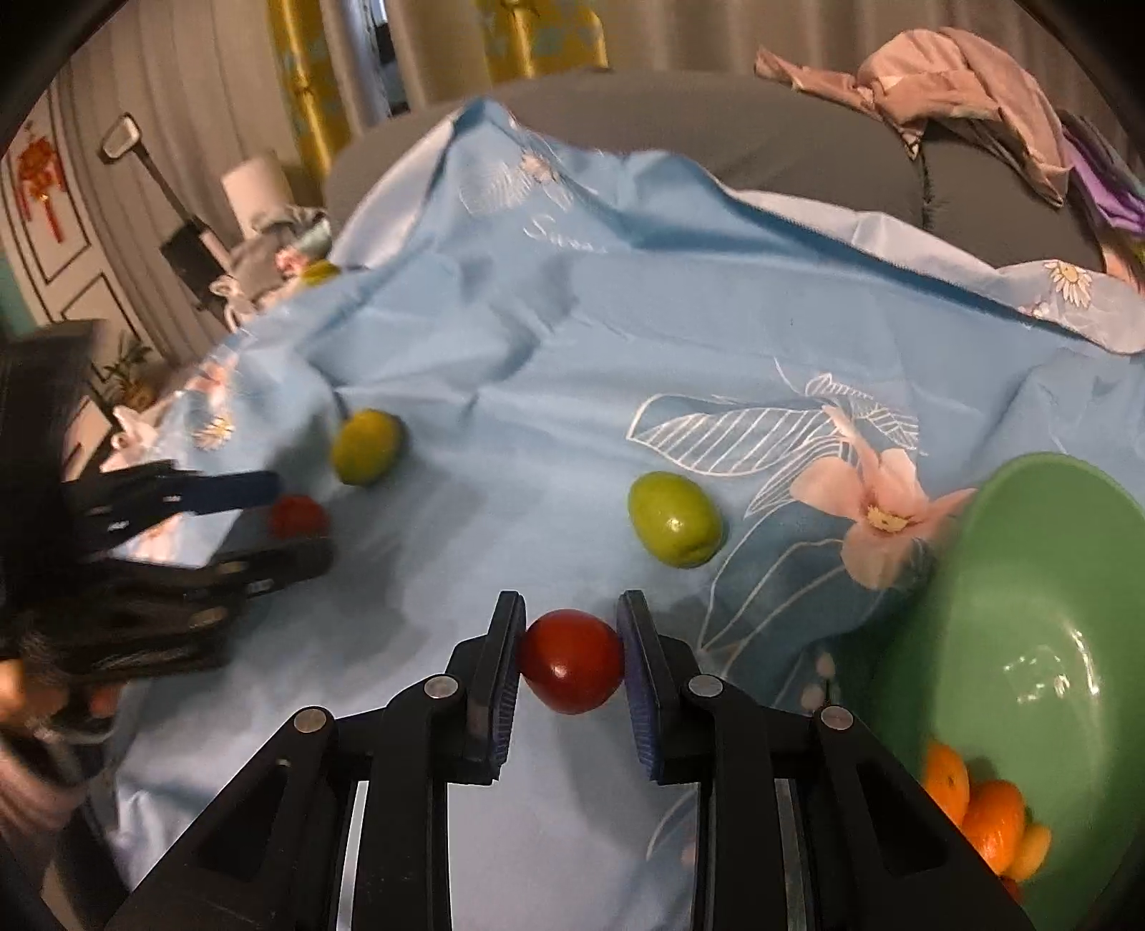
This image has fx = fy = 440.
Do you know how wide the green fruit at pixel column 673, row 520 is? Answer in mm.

44 millimetres

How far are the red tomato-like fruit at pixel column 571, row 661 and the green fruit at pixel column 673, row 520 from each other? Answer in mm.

80 millimetres

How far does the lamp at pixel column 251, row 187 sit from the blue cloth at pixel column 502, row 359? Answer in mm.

1060 millimetres

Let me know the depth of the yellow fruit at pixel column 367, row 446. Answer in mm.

221 millimetres

